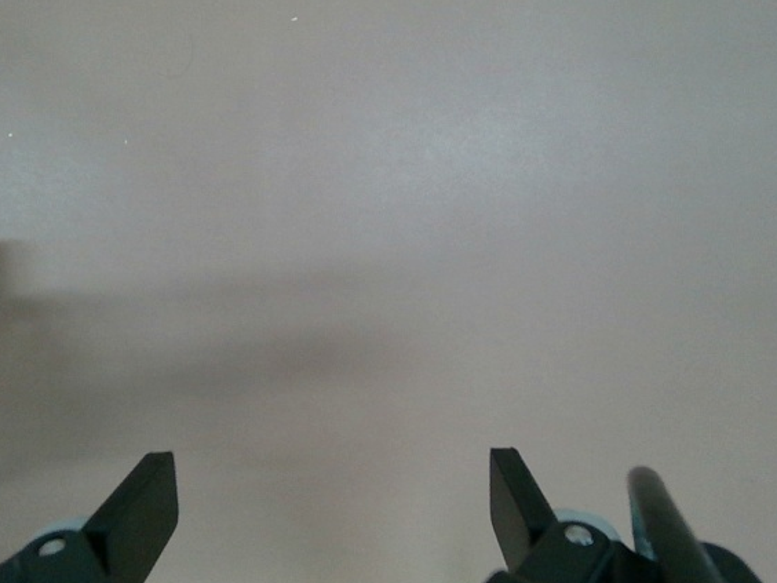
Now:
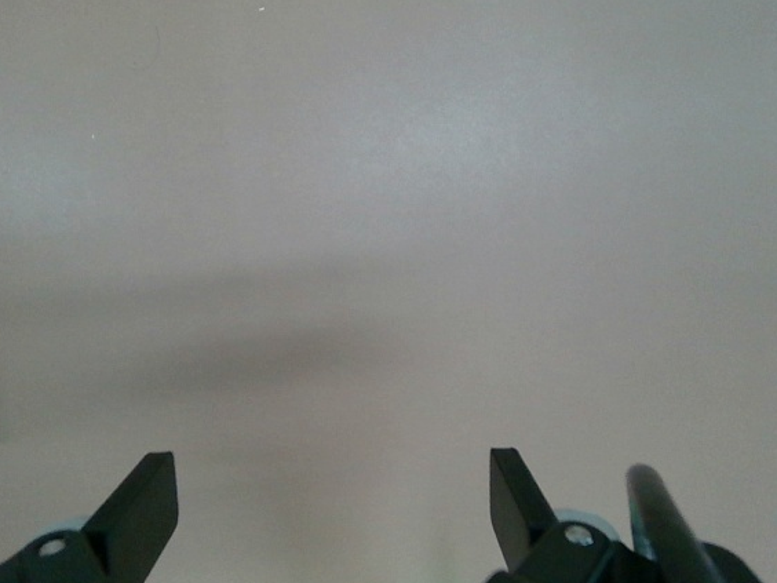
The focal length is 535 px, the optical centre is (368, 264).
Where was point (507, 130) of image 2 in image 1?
[535, 142]
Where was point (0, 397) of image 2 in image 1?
[27, 395]
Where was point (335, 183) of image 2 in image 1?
[362, 192]
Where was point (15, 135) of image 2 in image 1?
[50, 139]
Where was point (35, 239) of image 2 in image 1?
[65, 240]
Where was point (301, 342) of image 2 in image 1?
[324, 349]
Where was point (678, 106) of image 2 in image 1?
[709, 121]
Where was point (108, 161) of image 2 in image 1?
[139, 166]
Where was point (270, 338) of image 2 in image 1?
[294, 344]
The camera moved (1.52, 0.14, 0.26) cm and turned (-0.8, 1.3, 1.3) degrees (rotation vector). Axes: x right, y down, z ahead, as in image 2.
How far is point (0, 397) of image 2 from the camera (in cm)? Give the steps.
Match in image 1: (27, 395)
Lens distortion: small
With the camera's turn undone = (27, 395) rotated by (0.8, -1.3, -1.3) degrees = (14, 397)
Shift in x = 14 - 0 = 14 px
Pixels from centre = 14 - 368 = -354 px
Depth = (focal length * move right - pixels from centre * move ahead) / shift = (535 * 1.52 - (-354) * 0.26) / 14 = (813.2 - (-92.04)) / 14 = 905.24 / 14 = 64.7 cm
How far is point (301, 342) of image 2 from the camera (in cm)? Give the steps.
Match in image 1: (324, 349)
Lens distortion: small
With the camera's turn undone = (324, 349) rotated by (0.8, -1.3, -1.3) degrees = (314, 343)
Shift in x = 314 - 301 = 13 px
Pixels from centre = 314 - 368 = -54 px
Depth = (focal length * move right - pixels from centre * move ahead) / shift = (535 * 1.52 - (-54) * 0.26) / 13 = (813.2 - (-14.04)) / 13 = 827.24 / 13 = 63.6 cm
